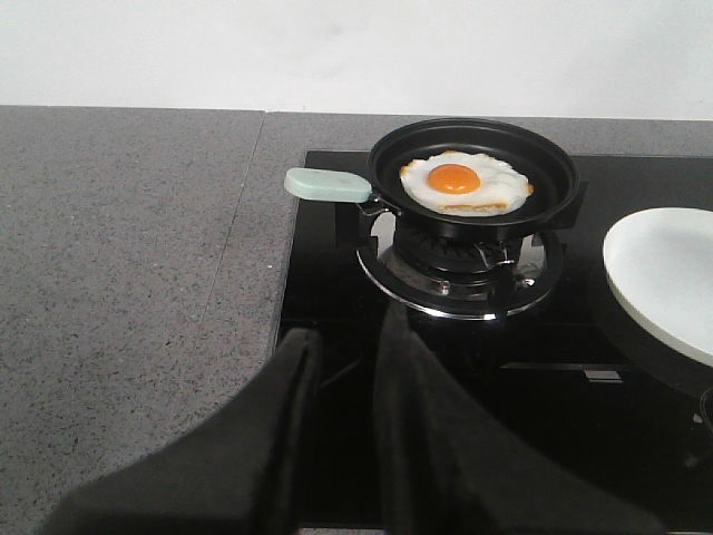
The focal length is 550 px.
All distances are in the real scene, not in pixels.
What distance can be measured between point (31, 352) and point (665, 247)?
514 mm

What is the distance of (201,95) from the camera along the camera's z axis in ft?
2.227

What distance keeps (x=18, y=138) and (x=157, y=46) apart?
0.618 ft

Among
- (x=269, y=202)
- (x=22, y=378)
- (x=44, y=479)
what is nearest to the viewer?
(x=44, y=479)

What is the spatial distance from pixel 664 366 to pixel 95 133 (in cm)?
61.4

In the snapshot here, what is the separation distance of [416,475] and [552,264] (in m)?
0.409

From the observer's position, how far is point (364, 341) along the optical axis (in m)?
0.408

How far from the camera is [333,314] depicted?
0.428 m

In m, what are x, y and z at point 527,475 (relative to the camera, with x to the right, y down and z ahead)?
(0.020, 0.027, 0.066)

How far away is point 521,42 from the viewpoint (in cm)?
63.1

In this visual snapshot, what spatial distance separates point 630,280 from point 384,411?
1.286ft

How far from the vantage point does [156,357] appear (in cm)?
39.8

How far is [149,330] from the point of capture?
41.7 centimetres

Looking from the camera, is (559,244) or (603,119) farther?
(603,119)

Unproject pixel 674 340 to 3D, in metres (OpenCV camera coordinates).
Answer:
(0.222, 0.067, 0.388)

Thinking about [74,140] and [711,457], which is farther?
[74,140]

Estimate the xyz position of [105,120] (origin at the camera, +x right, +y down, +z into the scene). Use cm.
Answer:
(-30.1, -14.8, 66.2)

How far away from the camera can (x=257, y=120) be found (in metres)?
0.672

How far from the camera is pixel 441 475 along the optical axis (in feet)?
0.237

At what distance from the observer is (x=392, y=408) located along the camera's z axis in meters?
0.104

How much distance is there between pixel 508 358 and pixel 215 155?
384 millimetres

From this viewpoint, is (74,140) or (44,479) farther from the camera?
(74,140)

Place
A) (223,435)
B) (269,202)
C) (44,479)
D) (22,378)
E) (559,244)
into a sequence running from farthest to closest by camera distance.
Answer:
1. (269,202)
2. (559,244)
3. (22,378)
4. (44,479)
5. (223,435)
